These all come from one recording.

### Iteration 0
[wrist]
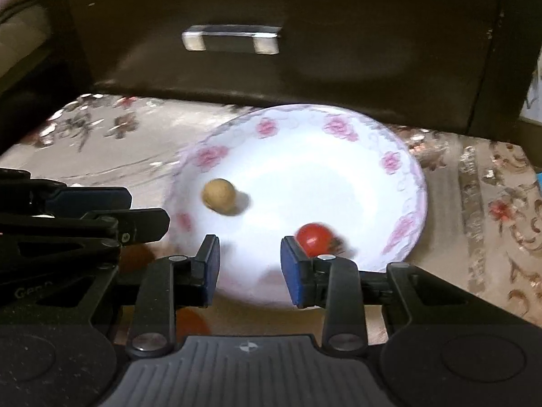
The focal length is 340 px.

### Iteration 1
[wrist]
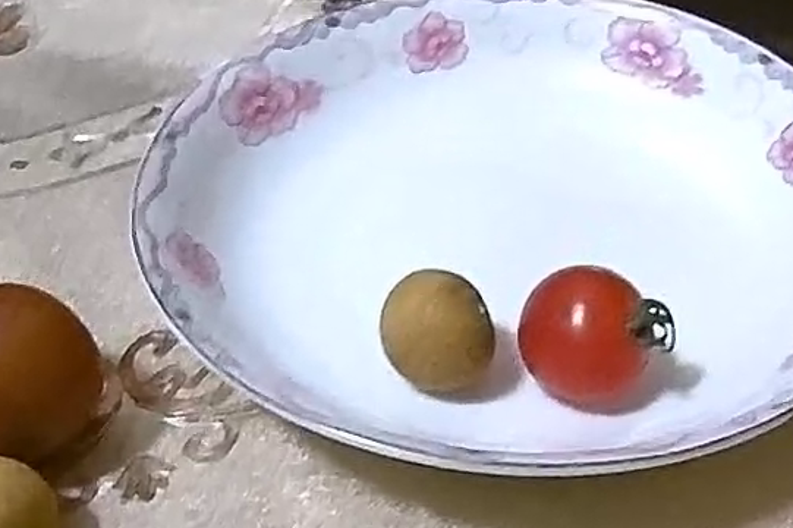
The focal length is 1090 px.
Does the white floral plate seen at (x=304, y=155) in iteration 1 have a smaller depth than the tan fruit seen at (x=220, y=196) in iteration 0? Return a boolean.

False


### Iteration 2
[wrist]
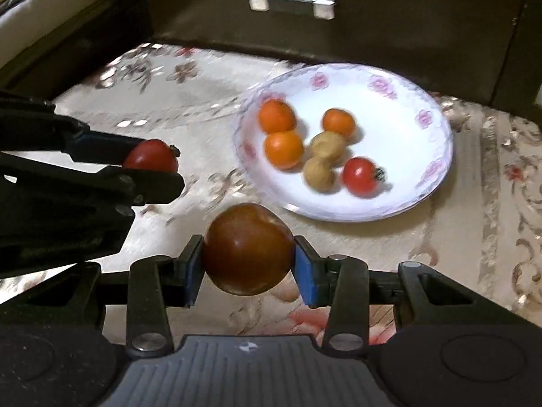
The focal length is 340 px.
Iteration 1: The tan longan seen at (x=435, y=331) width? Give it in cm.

Around 2.5 centimetres.

